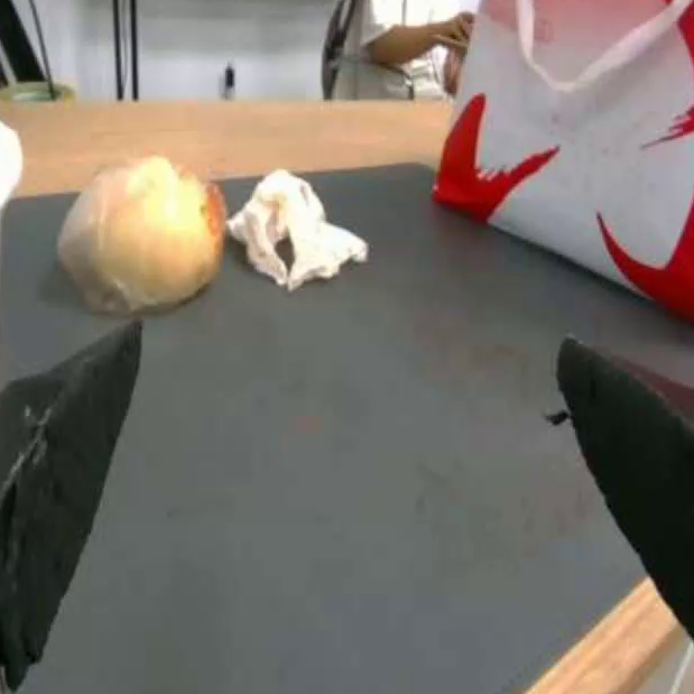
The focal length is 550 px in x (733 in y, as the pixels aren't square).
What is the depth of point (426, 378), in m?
0.302
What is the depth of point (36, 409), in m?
0.091
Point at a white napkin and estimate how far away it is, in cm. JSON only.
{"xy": [285, 209], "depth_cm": 36.2}
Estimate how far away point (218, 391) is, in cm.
26.6
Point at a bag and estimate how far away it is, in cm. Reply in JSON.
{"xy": [648, 127], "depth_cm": 35.3}
